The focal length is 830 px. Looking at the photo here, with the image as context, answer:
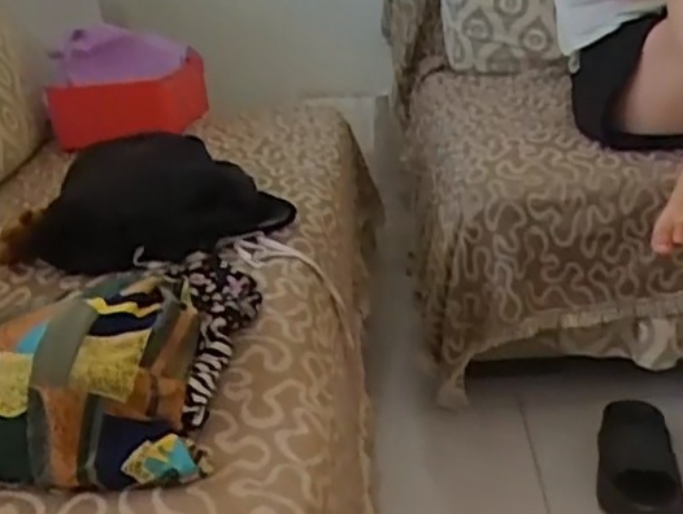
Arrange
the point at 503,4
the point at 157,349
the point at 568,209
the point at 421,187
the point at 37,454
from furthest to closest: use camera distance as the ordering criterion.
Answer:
the point at 421,187 → the point at 503,4 → the point at 568,209 → the point at 157,349 → the point at 37,454

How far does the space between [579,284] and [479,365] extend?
0.234m

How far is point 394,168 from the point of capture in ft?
5.304

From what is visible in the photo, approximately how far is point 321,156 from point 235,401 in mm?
576

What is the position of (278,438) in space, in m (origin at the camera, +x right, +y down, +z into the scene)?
(-0.052, 0.150, 0.687)

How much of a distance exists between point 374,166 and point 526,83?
1.301ft

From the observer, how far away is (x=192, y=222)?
98.6 centimetres

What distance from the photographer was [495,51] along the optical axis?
1.392m

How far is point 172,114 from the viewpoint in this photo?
1.358 metres

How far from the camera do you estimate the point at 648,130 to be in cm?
112.1

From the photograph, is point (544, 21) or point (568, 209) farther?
point (544, 21)

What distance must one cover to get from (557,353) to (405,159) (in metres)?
0.496

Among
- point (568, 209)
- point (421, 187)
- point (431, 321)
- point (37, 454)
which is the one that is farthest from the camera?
point (421, 187)

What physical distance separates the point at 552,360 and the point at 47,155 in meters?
0.886

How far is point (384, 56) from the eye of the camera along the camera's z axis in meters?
1.757

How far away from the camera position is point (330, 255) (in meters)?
1.020

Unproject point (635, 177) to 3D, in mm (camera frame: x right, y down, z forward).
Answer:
(388, -105, 1092)

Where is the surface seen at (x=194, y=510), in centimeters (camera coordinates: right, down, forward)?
(-10.7, 18.5, 60.2)

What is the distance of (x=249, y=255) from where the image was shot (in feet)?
3.083

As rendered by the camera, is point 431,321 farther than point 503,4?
No

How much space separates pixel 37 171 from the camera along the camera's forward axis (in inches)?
51.58

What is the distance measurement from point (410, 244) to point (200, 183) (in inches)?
25.86

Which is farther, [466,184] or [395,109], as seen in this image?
[395,109]
